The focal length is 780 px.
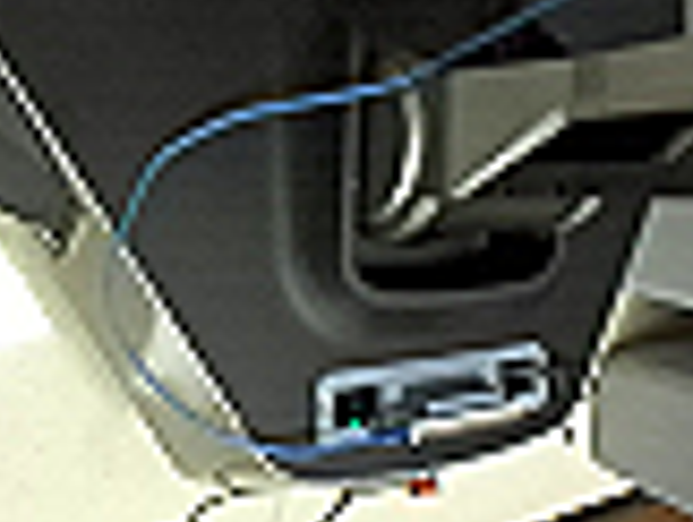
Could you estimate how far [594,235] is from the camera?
0.698 metres

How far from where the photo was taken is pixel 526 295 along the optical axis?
645 mm

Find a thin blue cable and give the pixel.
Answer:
[166,149]

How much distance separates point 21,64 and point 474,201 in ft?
0.956

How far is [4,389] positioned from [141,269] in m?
0.390

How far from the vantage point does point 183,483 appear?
87.3 cm

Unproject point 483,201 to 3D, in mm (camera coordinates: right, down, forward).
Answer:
(90, -40, 517)

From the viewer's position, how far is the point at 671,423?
3.686 ft

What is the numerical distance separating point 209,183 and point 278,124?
0.062 m

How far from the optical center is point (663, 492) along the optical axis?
3.766 feet

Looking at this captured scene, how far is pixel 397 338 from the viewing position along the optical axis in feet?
1.857

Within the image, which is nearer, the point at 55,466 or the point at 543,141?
the point at 543,141

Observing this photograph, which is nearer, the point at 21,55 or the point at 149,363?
the point at 21,55

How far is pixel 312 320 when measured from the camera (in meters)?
0.528

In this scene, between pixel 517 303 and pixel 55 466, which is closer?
pixel 517 303

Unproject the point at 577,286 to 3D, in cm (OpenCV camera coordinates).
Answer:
(19.9, 2.2, 68.7)

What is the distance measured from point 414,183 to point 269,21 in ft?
0.484

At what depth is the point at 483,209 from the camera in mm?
518
